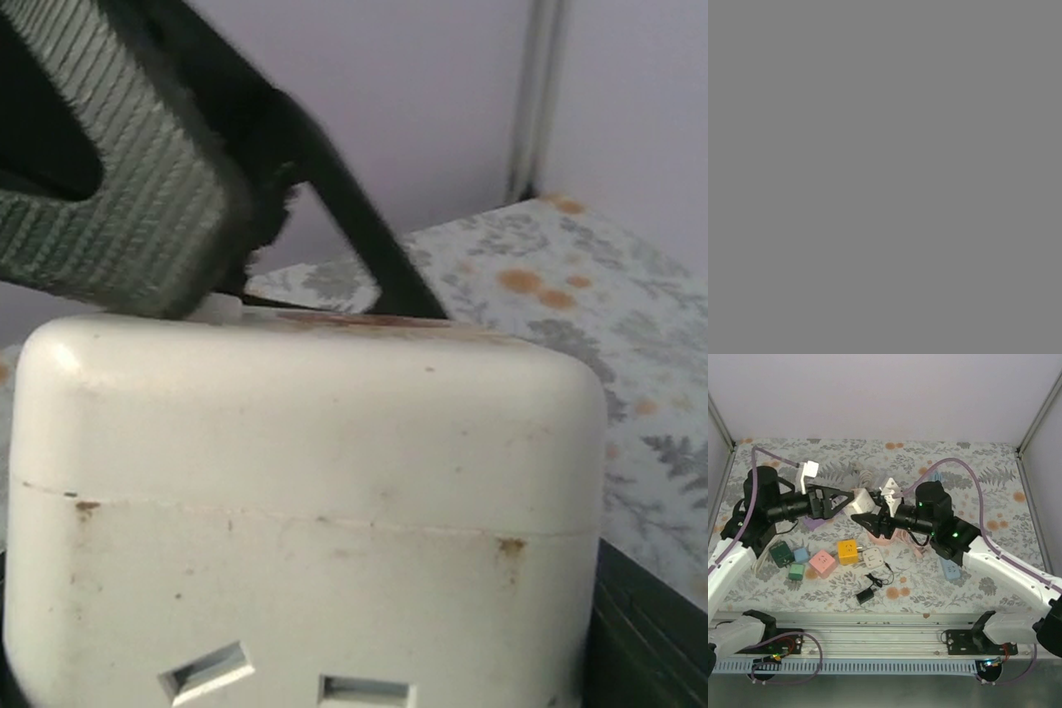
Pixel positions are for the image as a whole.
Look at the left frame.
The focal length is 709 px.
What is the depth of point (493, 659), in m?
0.063
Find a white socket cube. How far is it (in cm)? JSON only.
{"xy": [307, 463], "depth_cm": 6.2}
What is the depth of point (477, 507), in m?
0.061
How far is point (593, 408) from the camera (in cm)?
6.3
